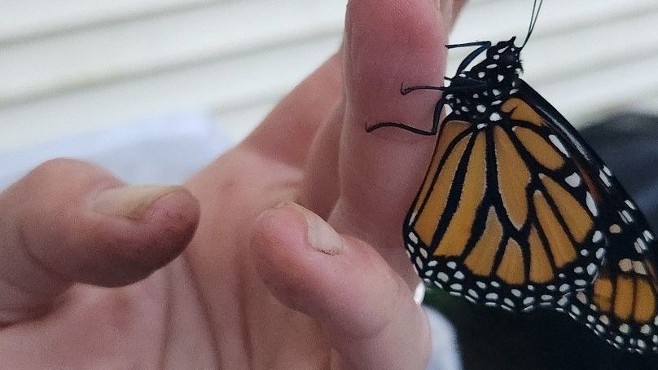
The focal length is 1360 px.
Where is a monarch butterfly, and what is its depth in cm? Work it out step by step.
Pixel: (532, 209)
Endpoints: (432, 85), (643, 349)
Apparent size = sqrt((643 - 432)^2 + (349 - 85)^2) = 338 px
True size ≈ 5.3 cm
Depth = focal length * true size / apparent size = 1360 * 5.3 / 338 = 21.3 cm
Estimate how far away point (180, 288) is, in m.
0.255
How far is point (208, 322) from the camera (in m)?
0.253
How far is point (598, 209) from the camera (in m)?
0.210
